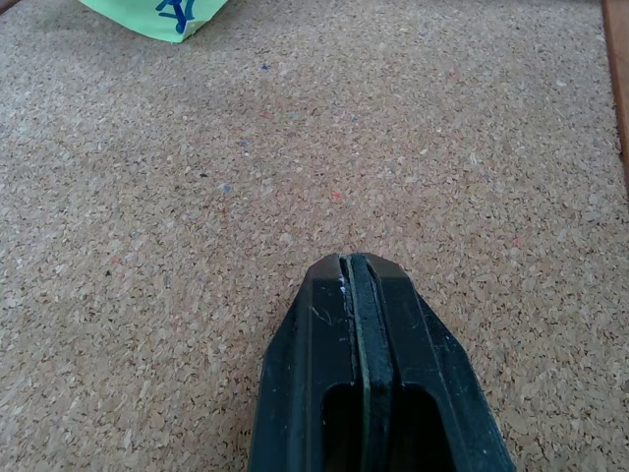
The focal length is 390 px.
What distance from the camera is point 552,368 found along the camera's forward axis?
9.3 centimetres

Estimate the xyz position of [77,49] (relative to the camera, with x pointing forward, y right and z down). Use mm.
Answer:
(161, -100, -80)

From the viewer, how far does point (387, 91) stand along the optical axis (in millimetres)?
145

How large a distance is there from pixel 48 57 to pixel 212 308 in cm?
13.8

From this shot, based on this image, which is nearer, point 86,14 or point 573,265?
point 573,265

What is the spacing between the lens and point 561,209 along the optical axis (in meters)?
0.12

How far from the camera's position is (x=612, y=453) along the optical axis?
0.274 feet

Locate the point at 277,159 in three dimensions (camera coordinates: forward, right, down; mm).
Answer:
(128, -12, -26)

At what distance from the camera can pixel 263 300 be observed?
0.336 feet

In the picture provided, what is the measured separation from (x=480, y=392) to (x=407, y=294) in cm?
2.1

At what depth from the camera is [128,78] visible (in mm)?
151

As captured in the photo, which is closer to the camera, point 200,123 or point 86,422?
point 86,422

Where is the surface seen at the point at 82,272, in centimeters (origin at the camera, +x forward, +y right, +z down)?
(10.7, -6.5, 1.0)

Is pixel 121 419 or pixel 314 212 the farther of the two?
pixel 314 212

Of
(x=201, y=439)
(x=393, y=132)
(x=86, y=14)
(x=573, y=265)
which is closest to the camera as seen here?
(x=201, y=439)

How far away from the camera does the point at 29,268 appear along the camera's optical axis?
10.8cm

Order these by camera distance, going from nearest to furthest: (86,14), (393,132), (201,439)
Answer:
(201,439)
(393,132)
(86,14)

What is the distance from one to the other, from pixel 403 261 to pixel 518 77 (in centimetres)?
9.8

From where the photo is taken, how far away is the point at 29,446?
0.280ft

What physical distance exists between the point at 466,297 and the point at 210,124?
10.1 centimetres

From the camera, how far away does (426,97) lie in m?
0.14

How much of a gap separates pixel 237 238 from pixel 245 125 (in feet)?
0.15

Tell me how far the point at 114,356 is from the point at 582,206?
0.14 m
